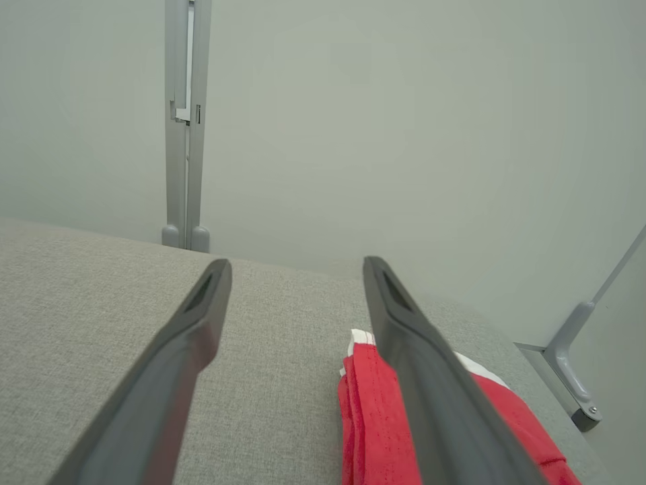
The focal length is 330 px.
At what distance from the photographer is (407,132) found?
0.67 meters

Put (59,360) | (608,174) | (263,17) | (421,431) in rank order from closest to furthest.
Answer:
(421,431), (59,360), (263,17), (608,174)

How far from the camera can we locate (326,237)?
2.507 feet

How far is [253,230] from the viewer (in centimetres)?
75.2

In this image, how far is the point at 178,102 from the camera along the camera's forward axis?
0.61 metres

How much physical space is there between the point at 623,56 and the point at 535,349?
68.9 centimetres

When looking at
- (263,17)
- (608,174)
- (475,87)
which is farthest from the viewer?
(608,174)

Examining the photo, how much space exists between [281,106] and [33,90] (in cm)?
49.4

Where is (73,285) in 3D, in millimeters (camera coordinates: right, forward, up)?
(-247, 302, -43)

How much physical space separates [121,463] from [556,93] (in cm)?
81.2

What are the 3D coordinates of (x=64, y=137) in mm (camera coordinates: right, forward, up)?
(-533, 624, 218)

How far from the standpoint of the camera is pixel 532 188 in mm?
725

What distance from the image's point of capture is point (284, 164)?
0.68 meters

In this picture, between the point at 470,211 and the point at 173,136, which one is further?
the point at 470,211

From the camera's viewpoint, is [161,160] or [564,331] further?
[564,331]

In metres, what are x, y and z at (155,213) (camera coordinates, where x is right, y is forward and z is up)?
(-0.377, 0.711, 0.064)

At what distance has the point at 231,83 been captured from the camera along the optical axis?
61.1 centimetres

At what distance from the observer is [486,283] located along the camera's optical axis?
83.2 centimetres

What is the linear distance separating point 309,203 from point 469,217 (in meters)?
0.34

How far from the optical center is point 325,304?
38.9cm

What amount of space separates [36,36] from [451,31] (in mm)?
754

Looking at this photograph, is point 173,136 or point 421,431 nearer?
point 421,431

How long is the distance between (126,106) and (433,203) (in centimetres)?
65.4
